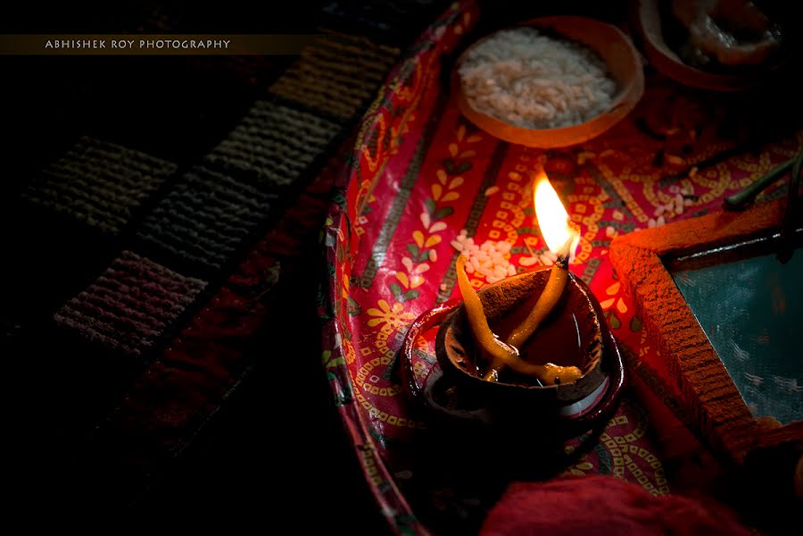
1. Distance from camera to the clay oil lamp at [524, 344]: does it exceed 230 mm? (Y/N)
Y.
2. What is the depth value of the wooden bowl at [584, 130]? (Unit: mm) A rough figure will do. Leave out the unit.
378
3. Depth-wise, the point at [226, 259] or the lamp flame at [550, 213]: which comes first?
lamp flame at [550, 213]
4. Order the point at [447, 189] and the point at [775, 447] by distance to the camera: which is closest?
point at [775, 447]
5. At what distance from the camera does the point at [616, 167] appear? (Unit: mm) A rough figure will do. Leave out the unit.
395
